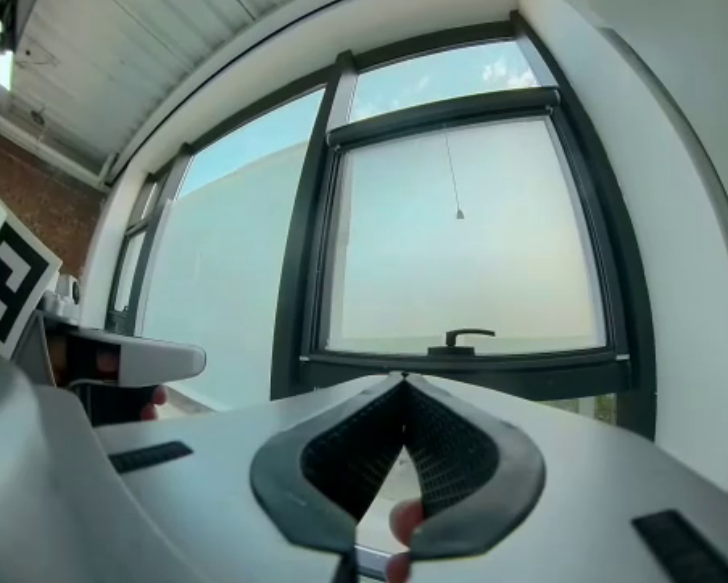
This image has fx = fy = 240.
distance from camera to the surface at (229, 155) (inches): 54.8
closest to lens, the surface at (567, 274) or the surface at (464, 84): surface at (567, 274)
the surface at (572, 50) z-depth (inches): 13.3
